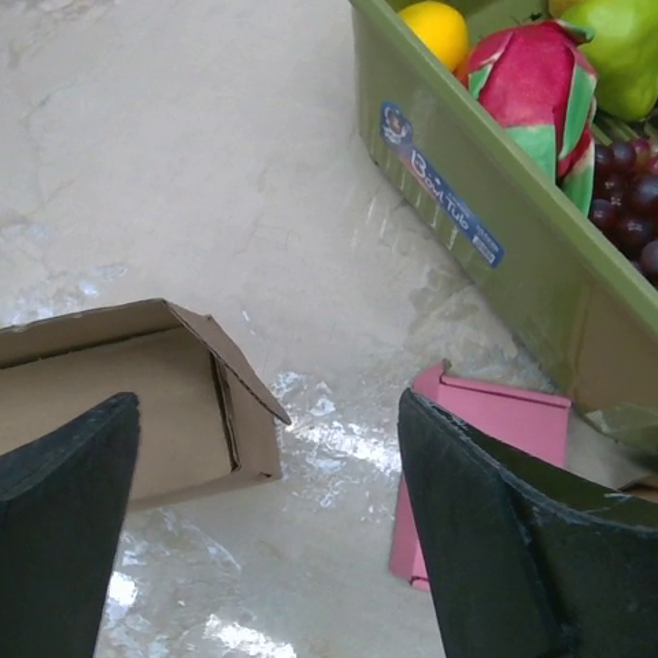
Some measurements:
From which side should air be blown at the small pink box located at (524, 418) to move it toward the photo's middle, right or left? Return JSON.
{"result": "right"}

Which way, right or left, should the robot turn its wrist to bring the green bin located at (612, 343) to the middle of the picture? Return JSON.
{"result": "right"}

